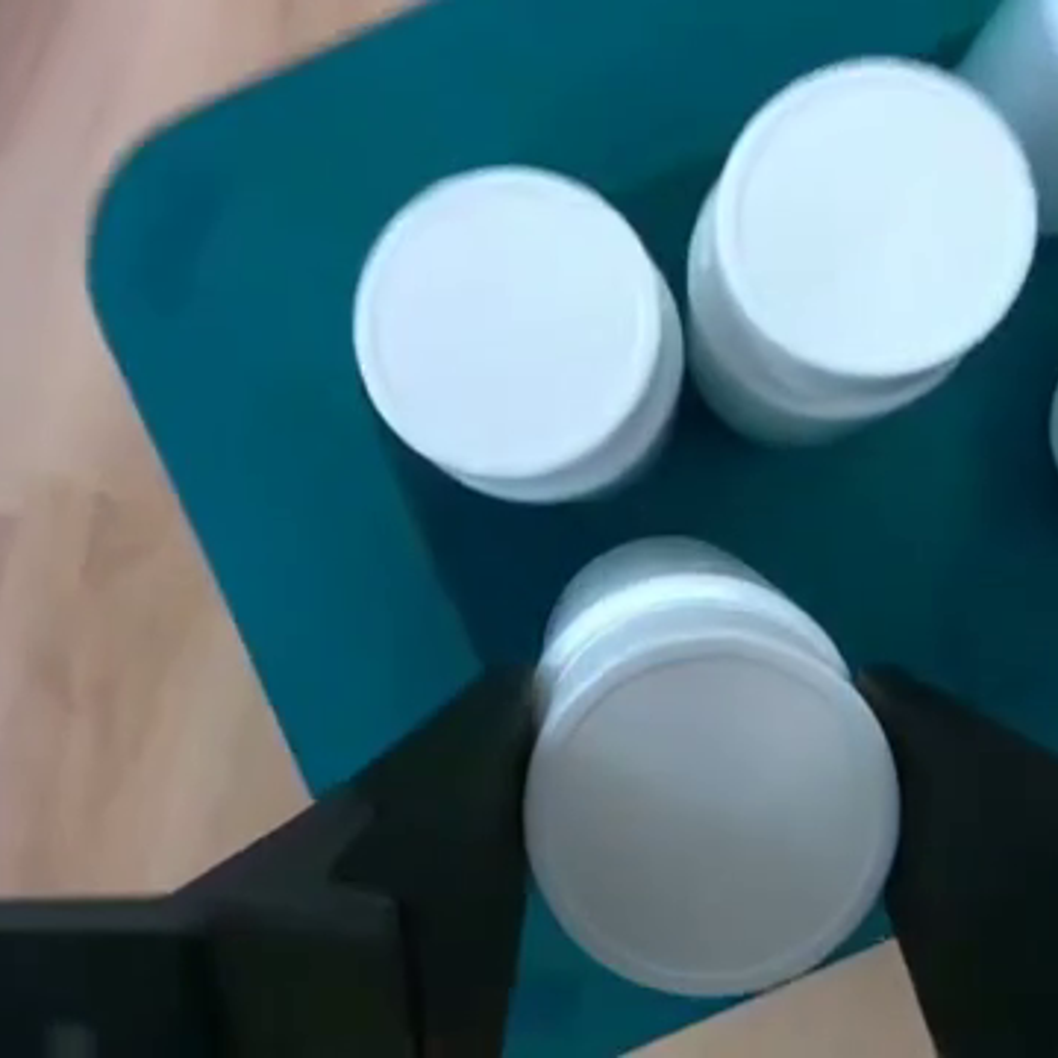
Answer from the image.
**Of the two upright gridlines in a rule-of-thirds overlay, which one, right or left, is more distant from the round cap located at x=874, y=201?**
left

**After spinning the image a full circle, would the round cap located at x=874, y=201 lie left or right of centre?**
right

